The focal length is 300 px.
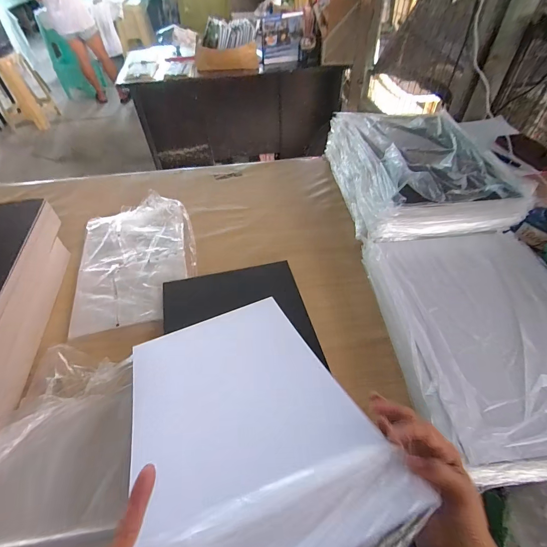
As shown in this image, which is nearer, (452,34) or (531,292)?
(531,292)

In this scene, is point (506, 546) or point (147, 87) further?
point (147, 87)

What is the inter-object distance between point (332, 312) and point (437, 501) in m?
0.329

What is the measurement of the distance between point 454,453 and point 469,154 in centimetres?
65.9

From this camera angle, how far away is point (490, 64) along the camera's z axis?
35.95 inches

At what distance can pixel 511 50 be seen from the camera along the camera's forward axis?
873mm

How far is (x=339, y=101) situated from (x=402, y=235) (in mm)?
2307

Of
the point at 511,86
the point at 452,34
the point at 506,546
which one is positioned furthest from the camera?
the point at 452,34

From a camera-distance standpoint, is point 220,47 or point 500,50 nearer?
point 500,50

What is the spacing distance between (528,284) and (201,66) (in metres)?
2.351

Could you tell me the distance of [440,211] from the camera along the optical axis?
0.601 m

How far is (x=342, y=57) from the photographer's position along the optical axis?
2119mm

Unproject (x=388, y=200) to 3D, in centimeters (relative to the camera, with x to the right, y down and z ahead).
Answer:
(21.9, -13.8, 57.8)

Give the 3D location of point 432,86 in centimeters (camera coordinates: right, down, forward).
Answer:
(66.6, -77.9, 127.3)

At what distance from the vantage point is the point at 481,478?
0.374 meters

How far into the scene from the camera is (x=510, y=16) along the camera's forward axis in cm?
82.9

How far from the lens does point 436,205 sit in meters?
0.594

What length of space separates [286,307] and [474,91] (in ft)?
3.344

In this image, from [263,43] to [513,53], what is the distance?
5.869ft

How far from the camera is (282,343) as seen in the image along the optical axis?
489mm

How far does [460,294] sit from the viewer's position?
1.774ft

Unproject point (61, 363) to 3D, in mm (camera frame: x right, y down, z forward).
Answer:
(-363, 154, 525)

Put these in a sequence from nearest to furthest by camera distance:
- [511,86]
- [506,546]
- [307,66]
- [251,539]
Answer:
[251,539] < [506,546] < [511,86] < [307,66]
